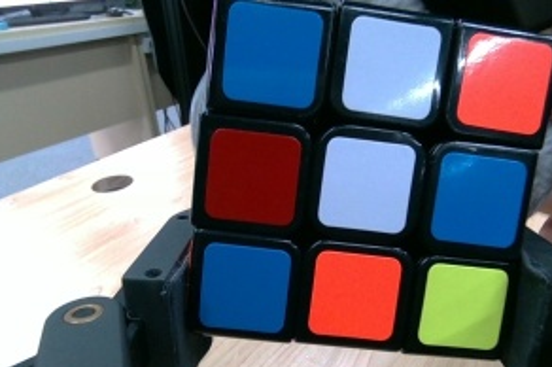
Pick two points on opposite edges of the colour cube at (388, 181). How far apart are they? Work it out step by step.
Physical span: about 6.3 cm
Edges: (198, 158), (526, 199)
Span in pixels = sqrt((526 - 198)^2 + (199 - 158)^2) = 331 px
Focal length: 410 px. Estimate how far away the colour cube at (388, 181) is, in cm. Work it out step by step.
Distance from the camera = focal length * physical span / span in pixels = 410 * 6.3 / 331 = 7.8 cm
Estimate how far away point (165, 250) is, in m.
0.085
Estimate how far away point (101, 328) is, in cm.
6.7
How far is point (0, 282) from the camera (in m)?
0.342
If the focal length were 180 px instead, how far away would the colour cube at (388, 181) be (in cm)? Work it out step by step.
Distance from the camera = focal length * physical span / span in pixels = 180 * 6.3 / 331 = 3.4 cm
